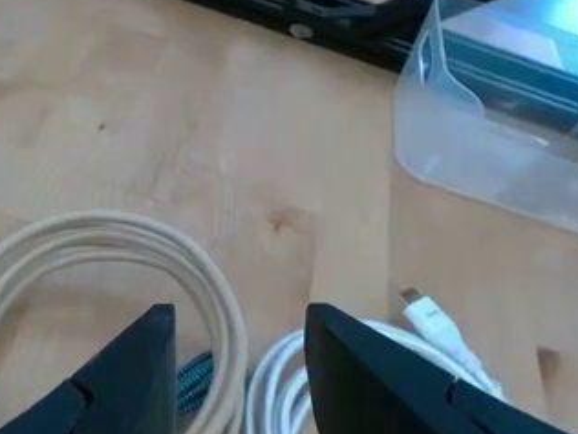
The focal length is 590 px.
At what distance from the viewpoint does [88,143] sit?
1.183 ft

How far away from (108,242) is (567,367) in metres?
0.28

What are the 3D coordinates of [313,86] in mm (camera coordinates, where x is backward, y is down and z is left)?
(-484, -104, -17)

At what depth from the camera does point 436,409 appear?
0.231 ft

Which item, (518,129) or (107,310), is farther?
(518,129)

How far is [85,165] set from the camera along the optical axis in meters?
0.35

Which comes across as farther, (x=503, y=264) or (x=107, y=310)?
(x=503, y=264)

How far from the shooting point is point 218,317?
0.26m

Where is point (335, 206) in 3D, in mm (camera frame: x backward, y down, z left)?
(-401, -7, -28)

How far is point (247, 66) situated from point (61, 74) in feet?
0.49

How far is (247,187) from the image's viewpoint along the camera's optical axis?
1.260ft

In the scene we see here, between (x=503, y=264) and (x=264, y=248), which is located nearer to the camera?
(x=264, y=248)

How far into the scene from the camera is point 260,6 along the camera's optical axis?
0.51 meters

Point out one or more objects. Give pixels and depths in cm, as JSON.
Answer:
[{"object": "cream coil", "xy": [74, 325], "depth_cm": 27.9}]

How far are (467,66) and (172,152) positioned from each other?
0.957 ft

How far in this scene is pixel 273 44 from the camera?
0.51 meters

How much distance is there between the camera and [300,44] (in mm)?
521

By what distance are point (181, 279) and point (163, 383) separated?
0.20m
